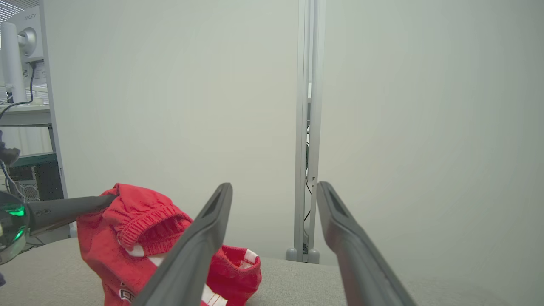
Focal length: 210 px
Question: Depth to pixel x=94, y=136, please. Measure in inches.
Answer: The camera is 31.9 in from pixel x=94, y=136.

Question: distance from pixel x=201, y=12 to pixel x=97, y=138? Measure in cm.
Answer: About 62.0 cm, straight-line.

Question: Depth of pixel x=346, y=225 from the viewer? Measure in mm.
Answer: The camera is 82 mm from pixel x=346, y=225.

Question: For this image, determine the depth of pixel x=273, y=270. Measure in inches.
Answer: Its depth is about 16.6 in.

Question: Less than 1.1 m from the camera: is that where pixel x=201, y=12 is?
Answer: Yes.

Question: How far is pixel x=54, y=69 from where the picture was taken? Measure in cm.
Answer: Depth: 79.4 cm.

